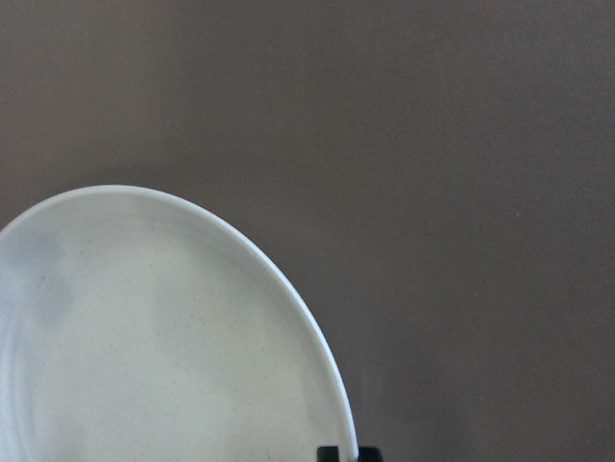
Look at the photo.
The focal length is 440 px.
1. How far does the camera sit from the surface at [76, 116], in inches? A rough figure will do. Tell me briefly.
The camera is separated from the surface at [76, 116] by 8 in.
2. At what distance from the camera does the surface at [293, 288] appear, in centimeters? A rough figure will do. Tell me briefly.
Relative to the camera, the surface at [293, 288] sits at a depth of 17 cm.
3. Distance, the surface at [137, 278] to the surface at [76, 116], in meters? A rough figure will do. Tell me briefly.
distance from the surface at [137, 278] to the surface at [76, 116] is roughly 0.08 m
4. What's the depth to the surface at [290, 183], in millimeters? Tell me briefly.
In camera coordinates, the surface at [290, 183] has a depth of 178 mm.
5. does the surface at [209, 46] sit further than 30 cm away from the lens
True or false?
False
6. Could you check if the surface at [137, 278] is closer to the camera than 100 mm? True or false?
False
